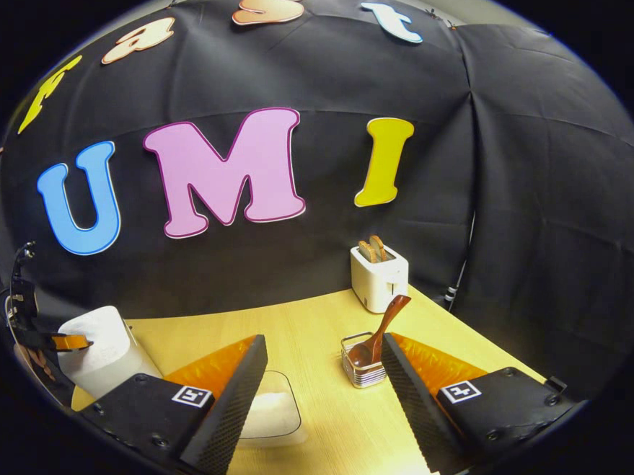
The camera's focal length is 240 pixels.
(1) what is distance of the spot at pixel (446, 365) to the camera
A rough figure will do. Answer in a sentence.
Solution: The camera is separated from the spot at pixel (446, 365) by 87 millimetres.
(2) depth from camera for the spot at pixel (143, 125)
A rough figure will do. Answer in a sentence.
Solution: Relative to the camera, the spot at pixel (143, 125) sits at a depth of 352 millimetres.
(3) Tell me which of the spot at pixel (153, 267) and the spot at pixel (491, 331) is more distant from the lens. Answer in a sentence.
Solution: Between the spot at pixel (153, 267) and the spot at pixel (491, 331), the object deeper in the scene is the spot at pixel (491, 331).
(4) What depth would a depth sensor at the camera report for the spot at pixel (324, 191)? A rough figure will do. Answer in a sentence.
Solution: Along the camera's viewing axis, the spot at pixel (324, 191) is 594 millimetres out.
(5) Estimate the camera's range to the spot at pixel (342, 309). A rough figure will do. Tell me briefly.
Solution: The depth of the spot at pixel (342, 309) is 674 millimetres.
